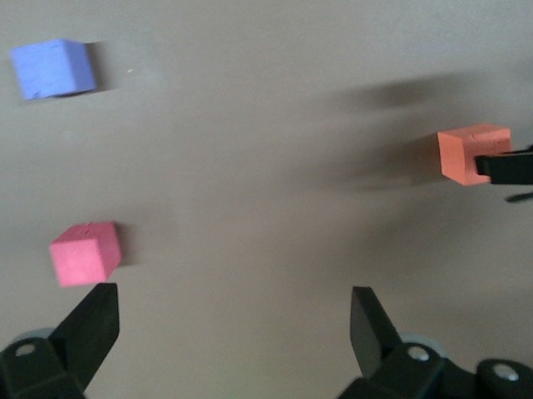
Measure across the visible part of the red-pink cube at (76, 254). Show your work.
True size ≈ 8.5 cm
Endpoints: (52, 259), (120, 248)
Size in the image = √((120 - 52)² + (259 - 248)²) = 69 px
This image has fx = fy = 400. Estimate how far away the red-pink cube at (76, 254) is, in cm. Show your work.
Distance from the camera = focal length · true size / size in the image = 400 · 8.5 / 69 = 49.3 cm
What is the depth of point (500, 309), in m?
0.58
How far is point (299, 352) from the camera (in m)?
0.59
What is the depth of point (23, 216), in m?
0.54
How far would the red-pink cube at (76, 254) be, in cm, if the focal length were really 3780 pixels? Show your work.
Distance from the camera = focal length · true size / size in the image = 3780 · 8.5 / 69 = 465.7 cm
